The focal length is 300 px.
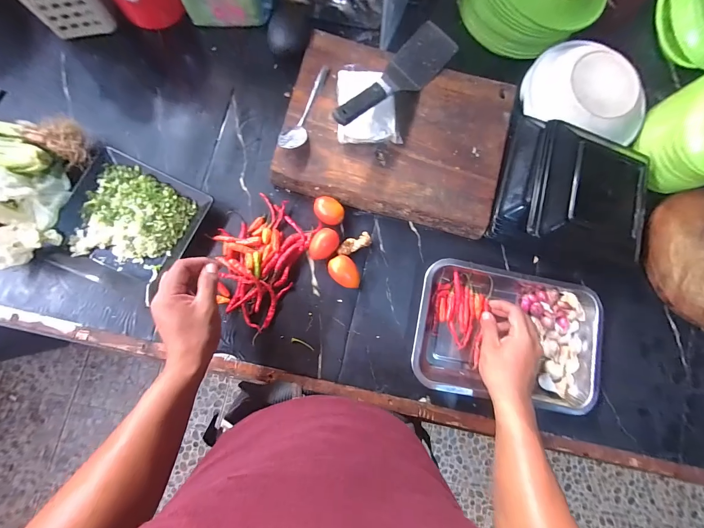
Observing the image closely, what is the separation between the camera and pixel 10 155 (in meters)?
0.439

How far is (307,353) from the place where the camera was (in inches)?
19.34

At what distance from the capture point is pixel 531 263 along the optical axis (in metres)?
0.538

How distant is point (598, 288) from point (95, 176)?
0.849 meters

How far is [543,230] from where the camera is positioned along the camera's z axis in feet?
1.483

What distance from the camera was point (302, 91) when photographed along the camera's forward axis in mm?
511

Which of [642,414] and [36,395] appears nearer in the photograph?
[642,414]

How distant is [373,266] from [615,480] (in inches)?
62.28

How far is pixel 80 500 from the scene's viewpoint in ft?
0.942

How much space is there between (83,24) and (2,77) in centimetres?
17.0

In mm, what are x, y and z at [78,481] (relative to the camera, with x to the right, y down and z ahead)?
(-269, 214, 298)

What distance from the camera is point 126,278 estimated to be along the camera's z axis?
18.73 inches

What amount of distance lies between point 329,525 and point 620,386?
0.572 meters

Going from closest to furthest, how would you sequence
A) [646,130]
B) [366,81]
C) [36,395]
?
[366,81] → [646,130] → [36,395]

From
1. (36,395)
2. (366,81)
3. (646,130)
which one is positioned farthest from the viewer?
(36,395)

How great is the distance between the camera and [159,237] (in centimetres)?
47.2

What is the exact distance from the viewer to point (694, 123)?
480 millimetres

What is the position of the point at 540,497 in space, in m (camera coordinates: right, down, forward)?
(0.219, 0.272, 0.354)

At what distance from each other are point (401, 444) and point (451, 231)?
342 mm

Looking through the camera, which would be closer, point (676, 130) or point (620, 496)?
point (676, 130)

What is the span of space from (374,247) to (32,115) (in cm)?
60.5

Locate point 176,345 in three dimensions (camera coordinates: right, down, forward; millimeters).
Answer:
(-207, 95, 356)
